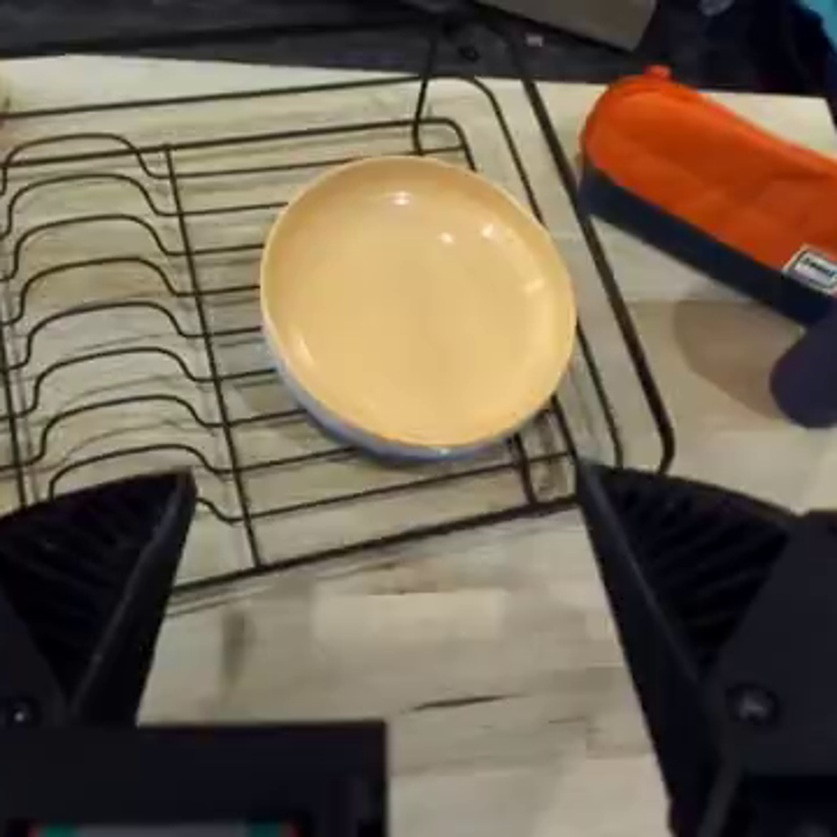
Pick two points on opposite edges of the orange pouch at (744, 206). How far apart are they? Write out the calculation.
Physical span: about 9.9 cm
Opposite edges: (710, 275), (778, 140)
Apparent span = sqrt((778 - 710)^2 + (275 - 140)^2) = 151 px
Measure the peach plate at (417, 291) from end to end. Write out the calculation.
Physical span: about 17.5 cm
Opposite edges: (301, 194), (526, 419)
Apparent span = sqrt((526 - 301)^2 + (419 - 194)^2) = 318 px
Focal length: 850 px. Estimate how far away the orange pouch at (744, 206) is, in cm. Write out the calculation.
Depth = focal length * physical span / apparent span = 850 * 9.9 / 151 = 55.7 cm
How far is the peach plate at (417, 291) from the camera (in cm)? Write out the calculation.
Depth = focal length * physical span / apparent span = 850 * 17.5 / 318 = 46.8 cm
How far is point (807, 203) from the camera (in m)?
0.510
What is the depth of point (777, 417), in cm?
54.6
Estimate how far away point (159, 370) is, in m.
0.488
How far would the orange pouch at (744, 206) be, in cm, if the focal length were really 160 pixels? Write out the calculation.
Depth = focal length * physical span / apparent span = 160 * 9.9 / 151 = 10.5 cm
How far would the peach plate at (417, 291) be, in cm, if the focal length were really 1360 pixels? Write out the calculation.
Depth = focal length * physical span / apparent span = 1360 * 17.5 / 318 = 74.8 cm
